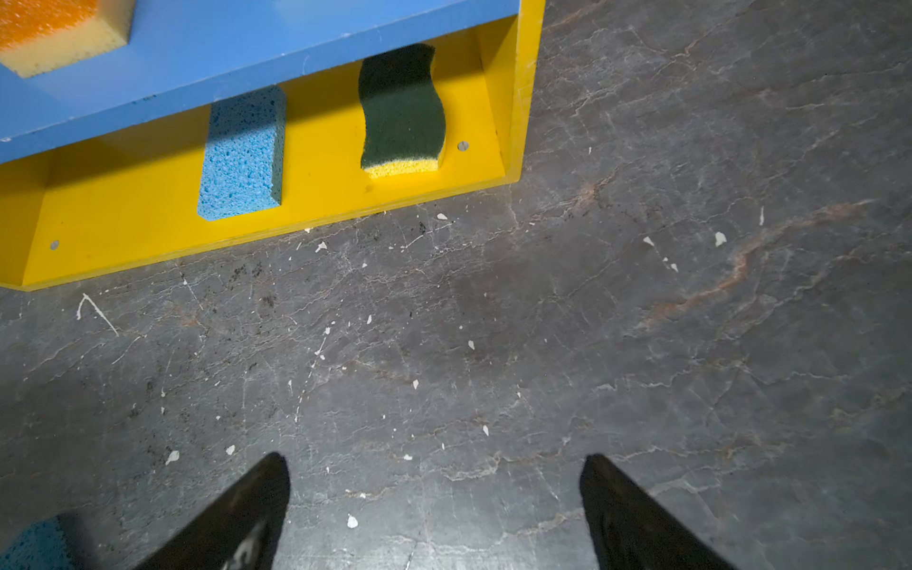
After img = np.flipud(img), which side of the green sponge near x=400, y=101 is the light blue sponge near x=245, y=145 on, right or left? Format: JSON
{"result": "left"}
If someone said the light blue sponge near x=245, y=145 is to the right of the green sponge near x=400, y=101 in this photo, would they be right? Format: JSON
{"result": "no"}
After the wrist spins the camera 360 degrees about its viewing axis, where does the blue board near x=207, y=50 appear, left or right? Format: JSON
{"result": "left"}
